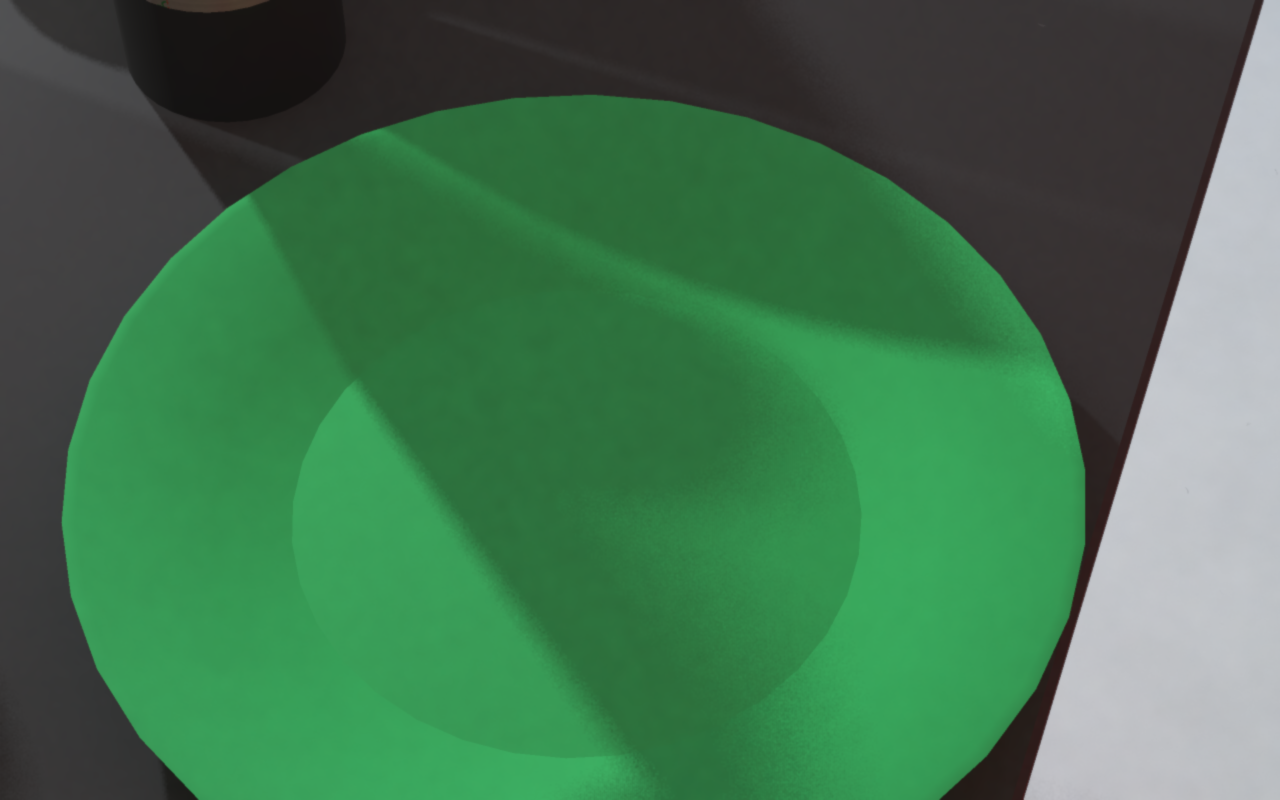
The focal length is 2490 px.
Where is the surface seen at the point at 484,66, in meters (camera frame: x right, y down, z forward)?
(-0.042, -0.090, 0.675)

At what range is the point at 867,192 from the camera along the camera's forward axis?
61.9cm

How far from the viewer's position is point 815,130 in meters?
0.661

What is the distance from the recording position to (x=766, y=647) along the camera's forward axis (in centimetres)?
55.9

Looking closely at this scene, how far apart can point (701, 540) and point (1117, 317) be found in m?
0.127

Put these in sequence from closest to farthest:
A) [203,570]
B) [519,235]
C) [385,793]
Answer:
[385,793] → [203,570] → [519,235]

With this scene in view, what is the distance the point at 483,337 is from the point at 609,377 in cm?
3.3

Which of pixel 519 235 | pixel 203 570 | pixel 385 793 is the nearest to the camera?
pixel 385 793

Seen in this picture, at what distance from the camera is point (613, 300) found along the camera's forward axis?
620 mm

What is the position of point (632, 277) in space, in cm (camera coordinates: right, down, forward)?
(-0.2, -3.1, 62.3)

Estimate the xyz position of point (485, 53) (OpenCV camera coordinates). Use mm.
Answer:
(-42, -94, 678)

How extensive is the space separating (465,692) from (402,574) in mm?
35

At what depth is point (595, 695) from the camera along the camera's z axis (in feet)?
1.807

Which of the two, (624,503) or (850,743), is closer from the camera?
(850,743)

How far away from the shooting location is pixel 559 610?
22.21 inches

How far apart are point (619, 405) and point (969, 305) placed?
8.8cm

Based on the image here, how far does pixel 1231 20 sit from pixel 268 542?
0.307 m

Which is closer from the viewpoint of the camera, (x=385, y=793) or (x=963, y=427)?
(x=385, y=793)

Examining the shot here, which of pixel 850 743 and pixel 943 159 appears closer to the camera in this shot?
pixel 850 743

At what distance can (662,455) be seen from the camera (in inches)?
23.26

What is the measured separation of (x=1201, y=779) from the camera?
122.8cm

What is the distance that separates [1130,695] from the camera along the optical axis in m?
1.257

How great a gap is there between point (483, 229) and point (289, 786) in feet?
0.543
